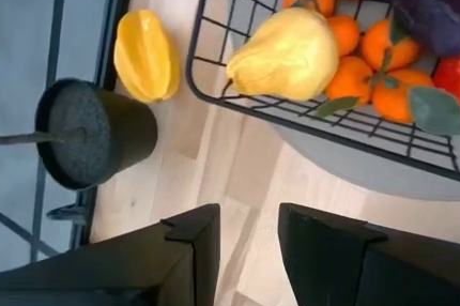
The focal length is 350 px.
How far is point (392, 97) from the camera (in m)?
0.295
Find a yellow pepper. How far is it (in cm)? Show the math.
Position in the image: (146, 55)
Opposite edges: (124, 16), (165, 98)
Span in pixels = sqrt((165 - 124)^2 + (98 - 16)^2) = 92 px
True span: about 10.3 cm
Depth = focal length * true span / span in pixels = 350 * 10.3 / 92 = 39.2 cm
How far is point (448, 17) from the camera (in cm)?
24.6
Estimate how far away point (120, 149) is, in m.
0.401
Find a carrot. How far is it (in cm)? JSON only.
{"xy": [455, 81], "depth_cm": 27.9}
